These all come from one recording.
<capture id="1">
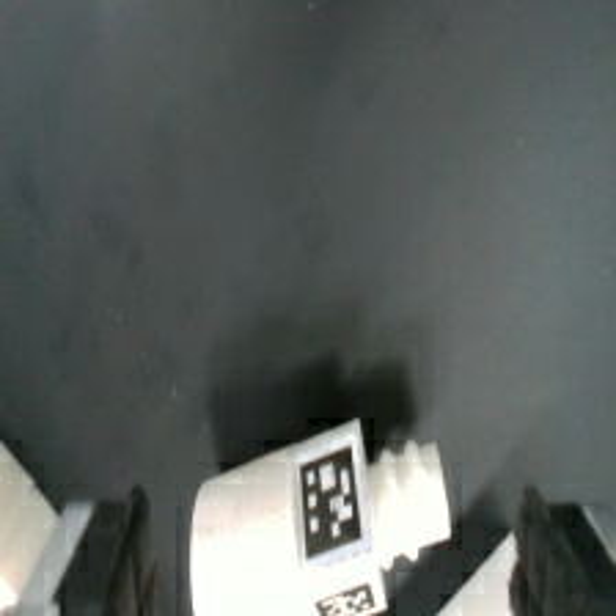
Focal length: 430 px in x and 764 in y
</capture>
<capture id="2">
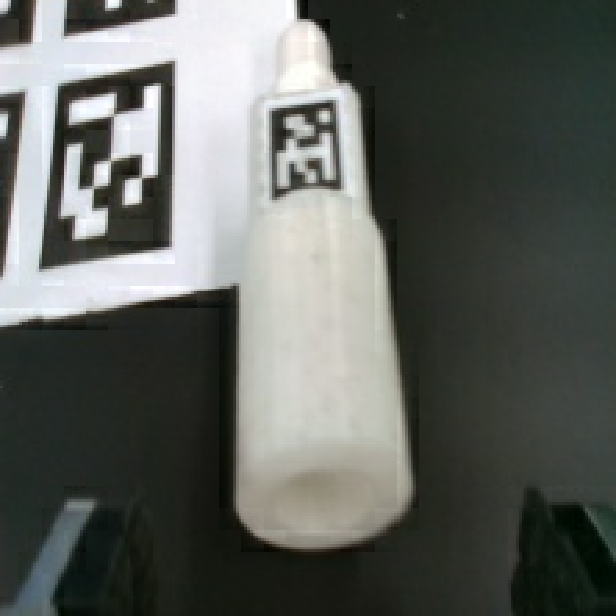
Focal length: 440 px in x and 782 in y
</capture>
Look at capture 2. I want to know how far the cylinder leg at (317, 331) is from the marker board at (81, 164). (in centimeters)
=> My estimate is 11.7 centimeters.
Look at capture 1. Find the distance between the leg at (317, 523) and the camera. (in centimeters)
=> Maybe 15.0 centimeters.
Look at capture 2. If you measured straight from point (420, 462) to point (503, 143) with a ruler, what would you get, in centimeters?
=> ~7.4 centimeters
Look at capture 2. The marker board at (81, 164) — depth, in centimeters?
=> I'd say 16.8 centimeters.
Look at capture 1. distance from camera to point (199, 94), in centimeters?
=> 15.2 centimeters from the camera.
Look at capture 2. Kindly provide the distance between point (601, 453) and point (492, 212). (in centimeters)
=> That's roughly 5.4 centimeters.
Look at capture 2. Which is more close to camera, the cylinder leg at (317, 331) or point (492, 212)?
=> Closer: the cylinder leg at (317, 331)
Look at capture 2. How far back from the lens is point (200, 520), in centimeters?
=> About 13.5 centimeters from the camera.
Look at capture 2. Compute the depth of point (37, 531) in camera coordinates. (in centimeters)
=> About 13.8 centimeters.
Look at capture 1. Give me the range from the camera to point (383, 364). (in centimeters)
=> Estimated at 17.3 centimeters.
